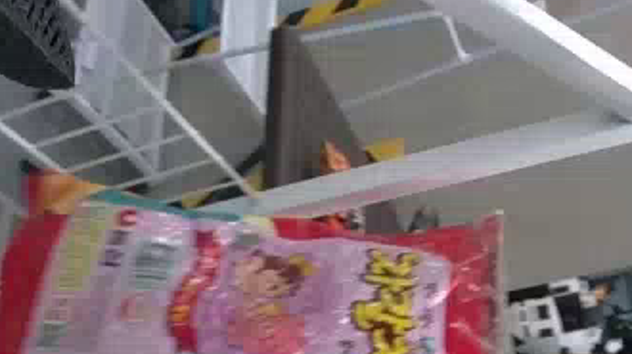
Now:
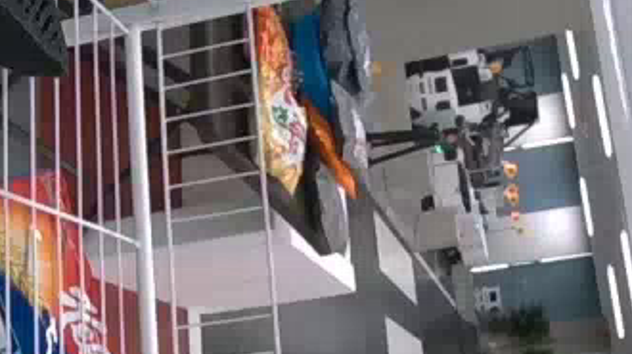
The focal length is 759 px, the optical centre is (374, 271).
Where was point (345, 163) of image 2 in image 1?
out of view
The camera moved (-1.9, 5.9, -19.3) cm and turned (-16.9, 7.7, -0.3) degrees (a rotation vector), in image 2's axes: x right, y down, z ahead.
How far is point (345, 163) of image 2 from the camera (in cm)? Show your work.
Same point in image 1: out of view, so can't triangulate
Depth by eye: about 175.3 cm
